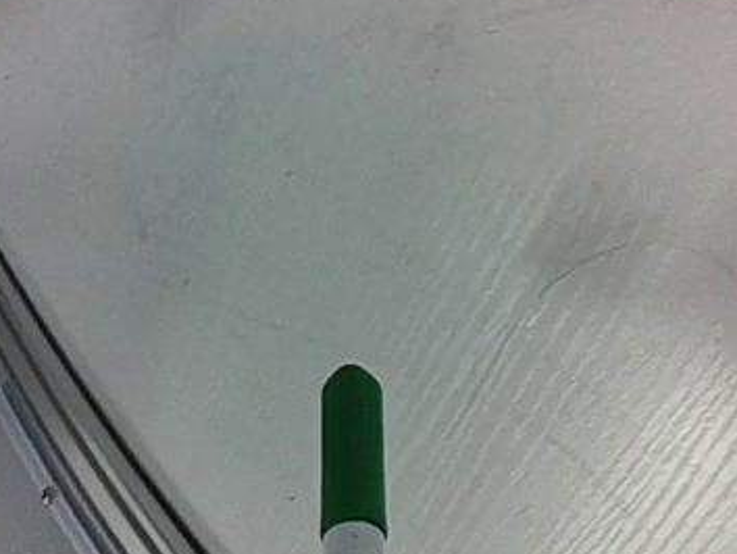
Distance, the surface at <377, 225> to the green marker at <352, 477>? Measure in centimeters. 12.1 cm.
Distance, the surface at <186, 288> to the surface at <677, 171>? Measure in centimeters. 20.4 cm.
Distance, the surface at <86, 350> to the surface at <396, 11>? Measure in centimeters. 25.1 cm.
Distance, the surface at <633, 98> to the surface at <581, 475>? Measure in centimeters. 10.3 cm.
